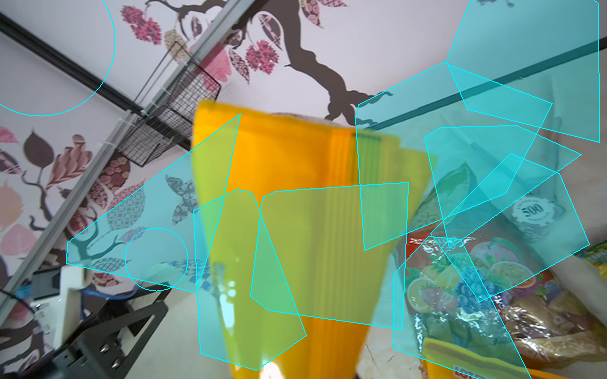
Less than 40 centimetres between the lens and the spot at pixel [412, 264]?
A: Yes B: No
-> A
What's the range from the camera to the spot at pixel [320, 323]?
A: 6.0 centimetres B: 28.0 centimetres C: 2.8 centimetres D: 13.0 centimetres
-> A
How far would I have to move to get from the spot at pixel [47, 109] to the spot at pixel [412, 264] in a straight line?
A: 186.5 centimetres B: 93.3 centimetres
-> B
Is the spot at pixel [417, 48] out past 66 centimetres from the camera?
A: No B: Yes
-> A
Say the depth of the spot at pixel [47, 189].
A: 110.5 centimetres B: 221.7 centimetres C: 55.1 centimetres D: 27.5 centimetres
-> C
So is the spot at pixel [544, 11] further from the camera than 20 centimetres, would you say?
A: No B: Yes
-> B
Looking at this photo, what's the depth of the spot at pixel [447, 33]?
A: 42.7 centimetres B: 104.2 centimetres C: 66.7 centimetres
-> A
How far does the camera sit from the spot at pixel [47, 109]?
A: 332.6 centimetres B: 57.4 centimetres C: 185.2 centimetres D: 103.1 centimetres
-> B
